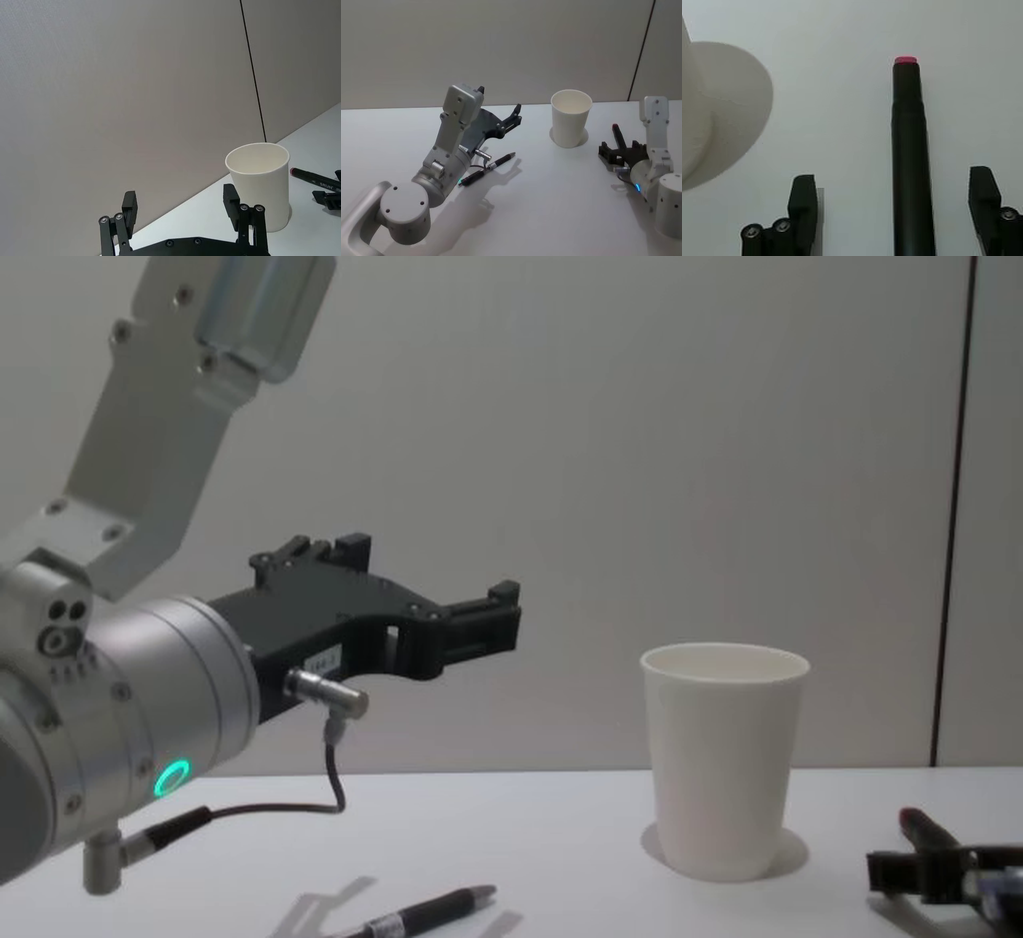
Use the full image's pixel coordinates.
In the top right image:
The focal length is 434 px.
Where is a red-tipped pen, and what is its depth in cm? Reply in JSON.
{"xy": [908, 120], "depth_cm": 19.1}
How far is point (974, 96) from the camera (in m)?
0.219
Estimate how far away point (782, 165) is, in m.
0.195
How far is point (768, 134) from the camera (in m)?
0.205
